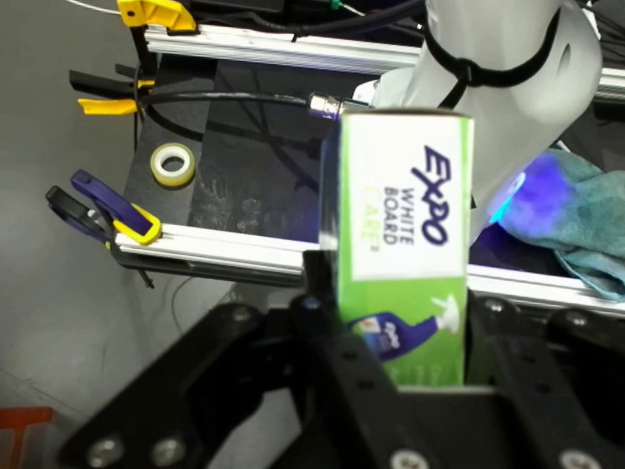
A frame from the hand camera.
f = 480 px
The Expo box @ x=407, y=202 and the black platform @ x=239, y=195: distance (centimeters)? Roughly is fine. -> about 37 cm
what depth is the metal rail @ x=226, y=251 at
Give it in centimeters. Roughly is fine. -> about 44 cm
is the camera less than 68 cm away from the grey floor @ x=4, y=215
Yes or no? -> no
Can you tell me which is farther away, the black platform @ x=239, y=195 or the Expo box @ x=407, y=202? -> the black platform
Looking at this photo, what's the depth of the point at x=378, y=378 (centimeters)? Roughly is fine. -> about 9 cm
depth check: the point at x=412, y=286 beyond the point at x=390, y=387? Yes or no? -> yes
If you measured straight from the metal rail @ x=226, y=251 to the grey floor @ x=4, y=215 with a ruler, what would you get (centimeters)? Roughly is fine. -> about 138 cm
